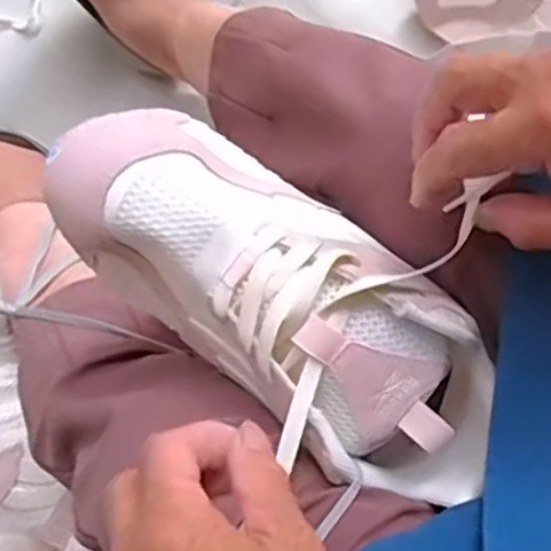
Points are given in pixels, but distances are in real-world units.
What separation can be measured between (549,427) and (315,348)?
122mm

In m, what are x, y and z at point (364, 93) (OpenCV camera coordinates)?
(0.047, -0.094, 0.423)

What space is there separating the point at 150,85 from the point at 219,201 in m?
0.420

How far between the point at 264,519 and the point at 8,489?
34.5 centimetres

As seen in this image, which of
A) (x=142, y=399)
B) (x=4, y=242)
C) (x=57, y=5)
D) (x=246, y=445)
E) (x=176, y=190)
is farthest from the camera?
(x=57, y=5)

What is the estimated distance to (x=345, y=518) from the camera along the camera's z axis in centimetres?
35.7

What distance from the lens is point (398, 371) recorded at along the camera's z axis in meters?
0.354

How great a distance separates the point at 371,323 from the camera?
0.346 m

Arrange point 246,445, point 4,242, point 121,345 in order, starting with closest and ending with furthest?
1. point 246,445
2. point 121,345
3. point 4,242

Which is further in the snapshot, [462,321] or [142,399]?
[142,399]

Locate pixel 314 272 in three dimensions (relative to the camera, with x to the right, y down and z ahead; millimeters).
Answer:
(17, -1, 345)

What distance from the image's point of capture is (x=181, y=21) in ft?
2.075

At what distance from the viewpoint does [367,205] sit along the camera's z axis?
40.5 centimetres

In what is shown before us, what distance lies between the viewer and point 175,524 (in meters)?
0.252

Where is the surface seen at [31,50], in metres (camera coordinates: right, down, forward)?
(-0.220, -0.203, 0.772)

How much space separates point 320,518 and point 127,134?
0.187m

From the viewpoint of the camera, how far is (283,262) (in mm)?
349

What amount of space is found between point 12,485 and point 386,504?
0.298m

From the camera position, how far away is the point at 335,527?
35.2 centimetres

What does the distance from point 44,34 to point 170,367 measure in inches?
18.50

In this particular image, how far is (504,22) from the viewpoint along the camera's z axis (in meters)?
0.664

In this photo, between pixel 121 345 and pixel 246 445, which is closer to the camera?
pixel 246 445
